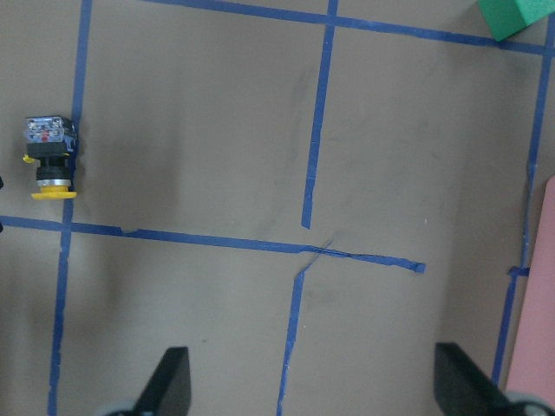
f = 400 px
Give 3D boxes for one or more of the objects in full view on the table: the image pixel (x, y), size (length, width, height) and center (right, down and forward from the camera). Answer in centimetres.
- black and yellow toy: [51, 140]; [7.5, 4.2, 3.0]; [-21.5, -4.8, 38.9] cm

